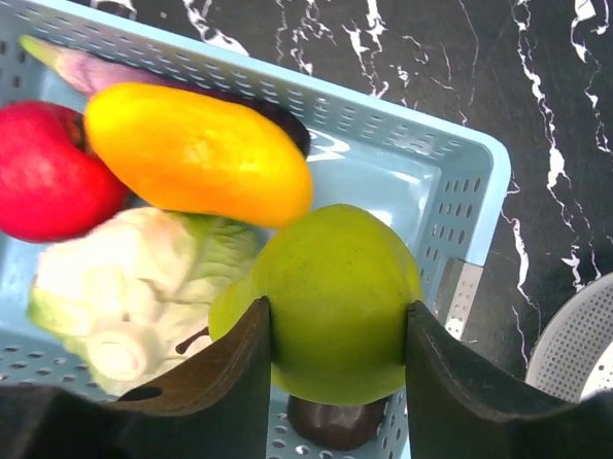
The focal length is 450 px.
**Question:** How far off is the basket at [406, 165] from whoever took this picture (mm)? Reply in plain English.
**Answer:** The z-distance from the camera to the basket at [406, 165] is 305 mm.

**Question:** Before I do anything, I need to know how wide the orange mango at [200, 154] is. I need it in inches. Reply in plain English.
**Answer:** The physical width of the orange mango at [200, 154] comes out to 2.3 in.

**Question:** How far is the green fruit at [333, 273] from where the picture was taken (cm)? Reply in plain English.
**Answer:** From where the picture was taken, the green fruit at [333, 273] is about 13.5 cm away.

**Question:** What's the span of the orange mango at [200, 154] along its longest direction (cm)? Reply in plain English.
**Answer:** Based on the photo, the length of the orange mango at [200, 154] is estimated at 10.8 cm.

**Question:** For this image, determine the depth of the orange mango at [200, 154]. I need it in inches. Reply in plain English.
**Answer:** The distance between the lens and the orange mango at [200, 154] is 8.2 in.

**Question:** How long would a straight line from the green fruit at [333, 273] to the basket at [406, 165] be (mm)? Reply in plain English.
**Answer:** A string stretched from the green fruit at [333, 273] to the basket at [406, 165] would measure 187 mm.

